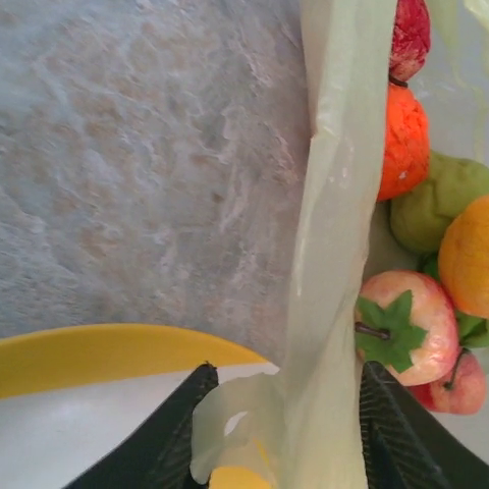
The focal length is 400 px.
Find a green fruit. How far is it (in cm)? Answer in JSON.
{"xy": [424, 211], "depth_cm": 22.5}
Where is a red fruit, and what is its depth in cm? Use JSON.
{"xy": [429, 351], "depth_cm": 18.7}
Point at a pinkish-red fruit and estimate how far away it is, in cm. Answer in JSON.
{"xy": [411, 43], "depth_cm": 20.7}
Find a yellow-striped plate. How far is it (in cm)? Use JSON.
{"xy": [51, 399], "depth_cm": 10.9}
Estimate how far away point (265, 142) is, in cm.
19.6
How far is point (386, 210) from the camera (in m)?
0.258
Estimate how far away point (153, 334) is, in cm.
13.0
